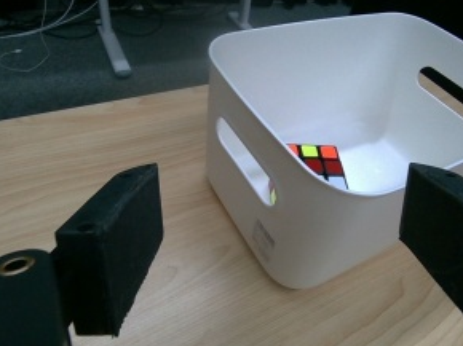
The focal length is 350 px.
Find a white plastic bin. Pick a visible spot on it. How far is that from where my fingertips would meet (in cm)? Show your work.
Where the fingertips would meet: pixel (277, 189), depth ≈ 11.4 cm
White plastic bin: pixel (316, 82), depth ≈ 37.6 cm
Forward = object depth - fingertip depth = 37.6 - 11.4 = 26.2 cm
Right of the fingertips ≈ 6.5 cm
Down from the fingertips ≈ -9.9 cm
Distance = √(forward² + right² + down²) = √(26.2² + 6.5² + (-9.9)²) = 28.8 cm
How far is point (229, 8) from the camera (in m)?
2.110
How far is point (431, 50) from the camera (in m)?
0.365
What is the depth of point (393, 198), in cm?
20.0
